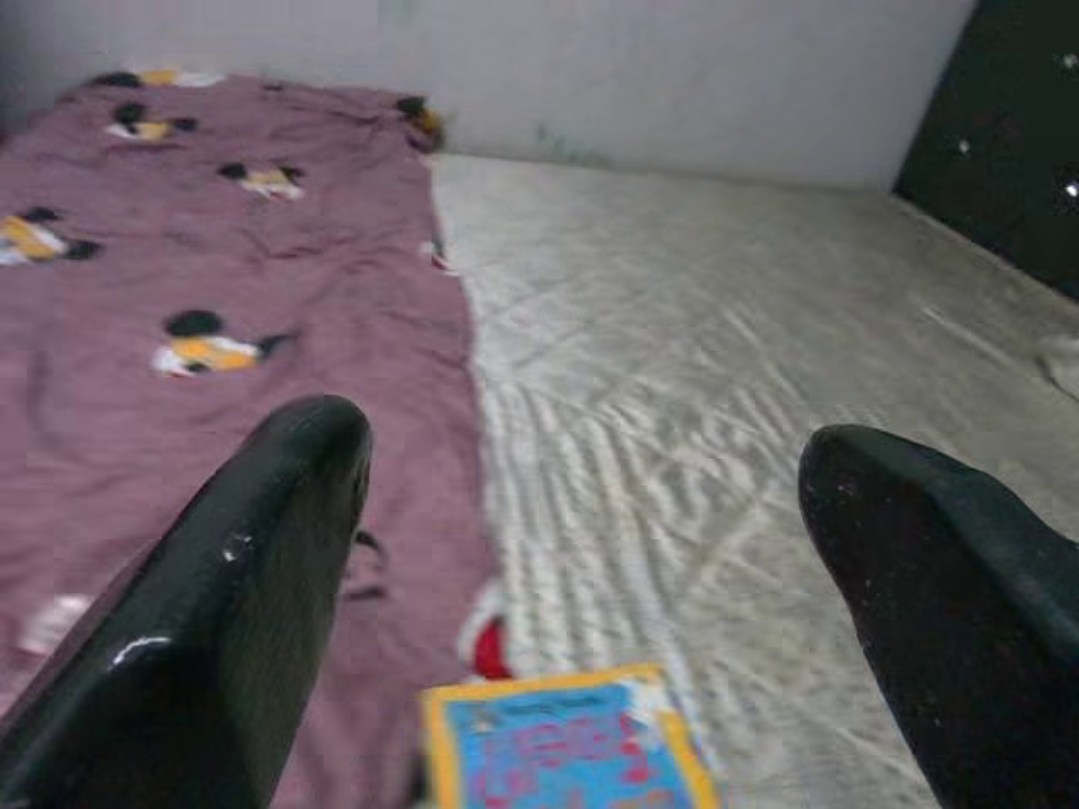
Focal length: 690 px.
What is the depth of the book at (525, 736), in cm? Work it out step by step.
Physical size ≈ 15.8 cm
Endpoints: (427, 736), (690, 736)
Size in the image = 690 − 427 = 263 px
Depth = focal length × physical size ÷ size in the image = 690 × 15.8 ÷ 263 = 41.5 cm
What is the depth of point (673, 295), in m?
0.95
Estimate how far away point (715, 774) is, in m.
0.40
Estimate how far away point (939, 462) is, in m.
0.08
